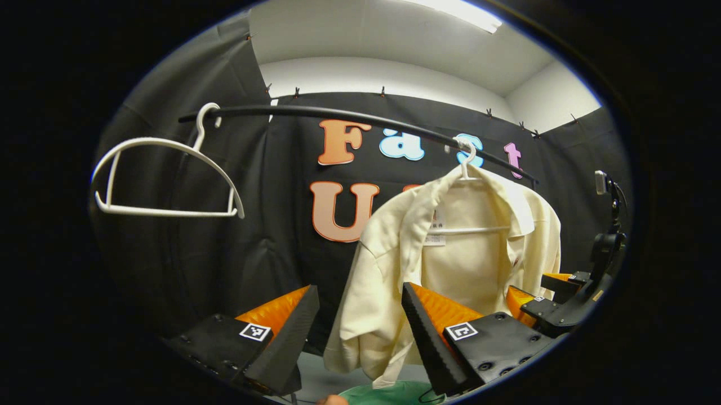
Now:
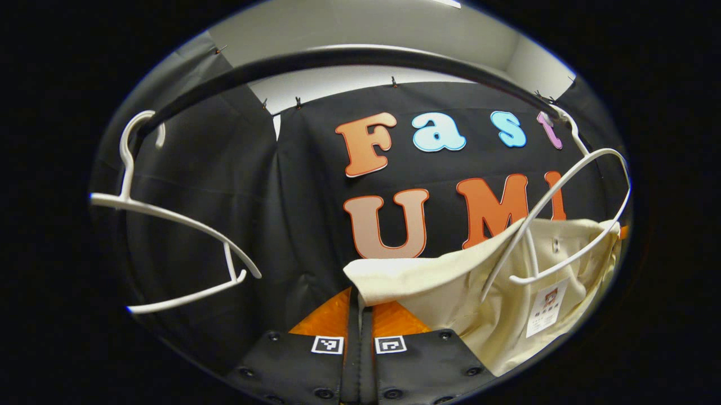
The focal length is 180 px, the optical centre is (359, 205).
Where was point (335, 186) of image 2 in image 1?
[307, 169]
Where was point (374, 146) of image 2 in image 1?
[346, 143]
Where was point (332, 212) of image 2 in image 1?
[300, 190]
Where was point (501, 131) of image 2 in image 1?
[460, 152]
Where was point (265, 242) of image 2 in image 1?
hidden
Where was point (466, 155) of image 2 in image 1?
[420, 166]
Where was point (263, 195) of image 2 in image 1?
[247, 167]
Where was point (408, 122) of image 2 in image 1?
[381, 129]
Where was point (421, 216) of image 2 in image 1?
[369, 206]
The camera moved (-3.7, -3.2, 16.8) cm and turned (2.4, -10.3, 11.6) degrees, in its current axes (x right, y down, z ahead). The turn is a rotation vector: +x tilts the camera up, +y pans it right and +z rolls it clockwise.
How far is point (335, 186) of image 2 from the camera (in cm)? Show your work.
Same point in image 1: (307, 169)
Lens distortion: small
Corrected for the turn = (307, 169) rotated by (-2.4, 10.3, -11.6) degrees = (336, 185)
Disparity in x = 336 - 335 = 1 px, too small to triangulate
Depth by eye ≈ 73.2 cm
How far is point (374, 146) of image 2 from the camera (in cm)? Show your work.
Same point in image 1: (346, 143)
Lens distortion: too large to triangulate
Depth by eye ≈ 72.3 cm
